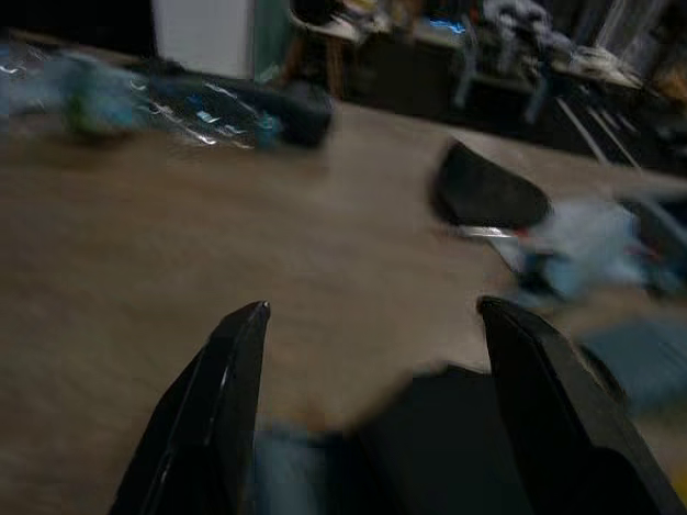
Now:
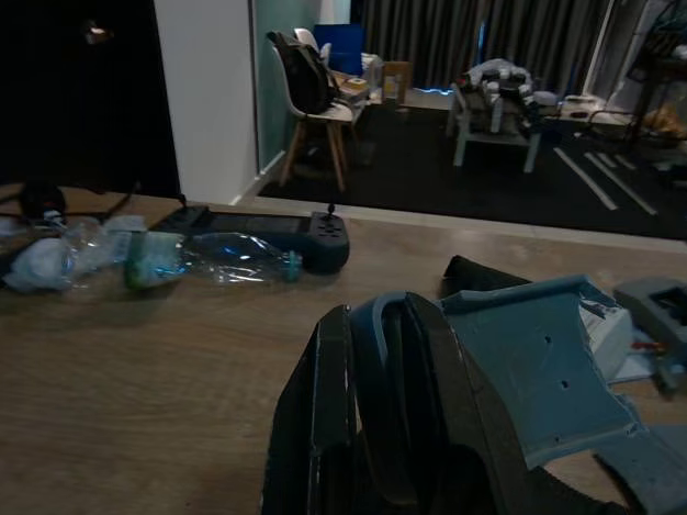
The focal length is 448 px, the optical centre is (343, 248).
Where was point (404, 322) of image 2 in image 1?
on the gripper
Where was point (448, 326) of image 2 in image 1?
on the gripper
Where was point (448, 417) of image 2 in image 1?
on the gripper
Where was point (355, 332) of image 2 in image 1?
on the gripper
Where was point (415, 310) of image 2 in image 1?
on the gripper
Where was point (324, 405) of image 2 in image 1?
on the gripper
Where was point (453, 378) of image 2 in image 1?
on the gripper
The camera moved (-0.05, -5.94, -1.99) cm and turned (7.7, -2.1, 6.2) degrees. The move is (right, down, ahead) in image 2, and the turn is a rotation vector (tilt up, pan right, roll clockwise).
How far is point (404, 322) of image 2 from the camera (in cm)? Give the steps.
In image 1: it moves with the camera, so can't triangulate
Depth ≈ 9.7 cm
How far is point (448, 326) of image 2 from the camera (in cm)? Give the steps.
In image 1: it moves with the camera, so can't triangulate
Depth ≈ 8.9 cm
